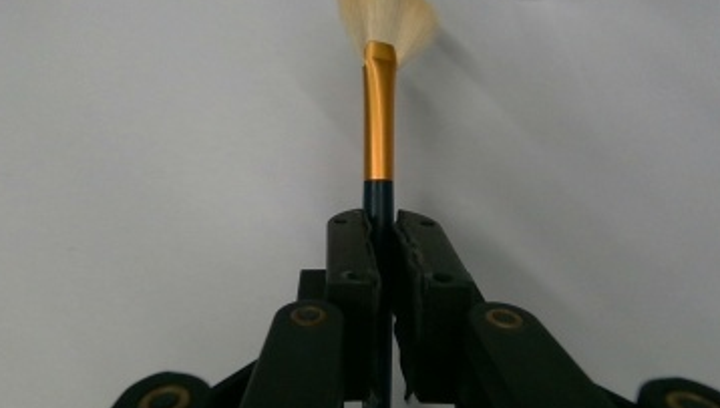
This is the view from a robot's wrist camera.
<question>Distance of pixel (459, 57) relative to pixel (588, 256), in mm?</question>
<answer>70 mm</answer>
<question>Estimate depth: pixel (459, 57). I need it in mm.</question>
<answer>139 mm</answer>
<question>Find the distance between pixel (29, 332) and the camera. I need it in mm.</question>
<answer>128 mm</answer>
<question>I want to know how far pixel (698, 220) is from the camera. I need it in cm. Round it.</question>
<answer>13 cm</answer>
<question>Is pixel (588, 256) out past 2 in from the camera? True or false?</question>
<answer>true</answer>
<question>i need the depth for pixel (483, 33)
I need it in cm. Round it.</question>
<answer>14 cm</answer>
